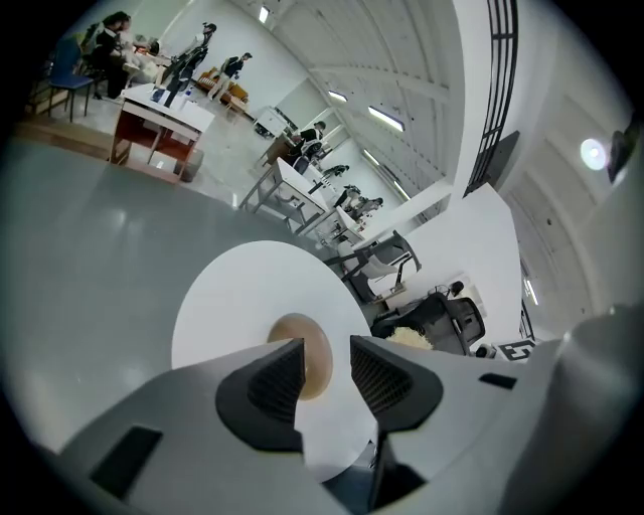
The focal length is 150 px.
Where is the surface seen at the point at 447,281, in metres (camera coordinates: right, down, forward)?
(2.383, 0.404, 2.476)

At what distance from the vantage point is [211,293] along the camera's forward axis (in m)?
0.178

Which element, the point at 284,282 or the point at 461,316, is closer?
the point at 284,282

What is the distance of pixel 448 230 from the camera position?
8.649 feet

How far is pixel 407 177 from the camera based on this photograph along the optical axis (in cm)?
408.6

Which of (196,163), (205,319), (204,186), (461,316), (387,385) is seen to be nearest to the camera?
(387,385)

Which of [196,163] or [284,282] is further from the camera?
[196,163]

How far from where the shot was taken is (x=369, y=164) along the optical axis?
4.905 m

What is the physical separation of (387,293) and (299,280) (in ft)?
8.463

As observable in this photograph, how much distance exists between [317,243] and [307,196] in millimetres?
734

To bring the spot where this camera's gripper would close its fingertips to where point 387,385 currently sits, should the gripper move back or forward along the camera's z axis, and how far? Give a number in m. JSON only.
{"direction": "back", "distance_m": 0.045}

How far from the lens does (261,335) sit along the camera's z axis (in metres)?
0.207

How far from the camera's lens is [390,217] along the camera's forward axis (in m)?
2.498

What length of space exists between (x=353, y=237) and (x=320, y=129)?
2239mm

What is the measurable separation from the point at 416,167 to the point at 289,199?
3574mm

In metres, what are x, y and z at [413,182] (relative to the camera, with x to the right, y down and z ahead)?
(2.716, -2.391, 3.990)

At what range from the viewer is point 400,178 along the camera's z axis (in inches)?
173.48

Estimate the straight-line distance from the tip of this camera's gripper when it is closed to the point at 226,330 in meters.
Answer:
0.154

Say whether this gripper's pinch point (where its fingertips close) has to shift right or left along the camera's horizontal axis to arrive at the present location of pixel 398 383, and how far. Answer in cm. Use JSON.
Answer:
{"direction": "right", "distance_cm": 2.9}

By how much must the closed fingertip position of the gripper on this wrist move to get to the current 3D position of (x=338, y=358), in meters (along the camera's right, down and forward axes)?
(0.024, 0.166, 0.194)

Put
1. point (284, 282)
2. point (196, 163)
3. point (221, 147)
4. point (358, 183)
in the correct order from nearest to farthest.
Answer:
point (284, 282) < point (196, 163) < point (221, 147) < point (358, 183)

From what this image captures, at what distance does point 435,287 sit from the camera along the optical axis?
2.567 m

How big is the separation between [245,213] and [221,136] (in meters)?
2.324

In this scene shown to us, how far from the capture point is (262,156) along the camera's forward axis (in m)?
2.786

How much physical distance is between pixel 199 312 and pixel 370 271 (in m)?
1.275

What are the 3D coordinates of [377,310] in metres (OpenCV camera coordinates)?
(0.988, 0.926, 2.659)

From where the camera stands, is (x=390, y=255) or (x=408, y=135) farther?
(x=408, y=135)
